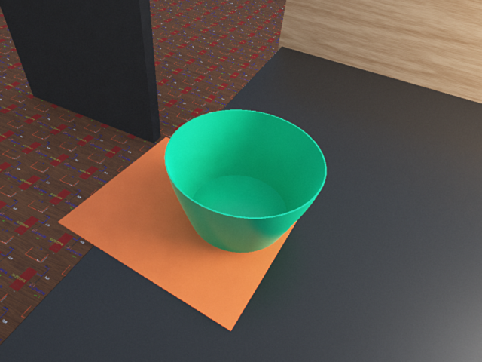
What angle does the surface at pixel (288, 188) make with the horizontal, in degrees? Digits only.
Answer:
73
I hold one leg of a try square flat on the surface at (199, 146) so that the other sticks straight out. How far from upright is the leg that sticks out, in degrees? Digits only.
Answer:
75
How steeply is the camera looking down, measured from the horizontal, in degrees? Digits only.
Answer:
45
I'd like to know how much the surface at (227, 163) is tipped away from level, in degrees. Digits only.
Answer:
73
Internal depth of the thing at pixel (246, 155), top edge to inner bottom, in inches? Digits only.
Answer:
4.5
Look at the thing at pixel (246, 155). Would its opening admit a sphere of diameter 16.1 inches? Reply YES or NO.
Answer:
NO.
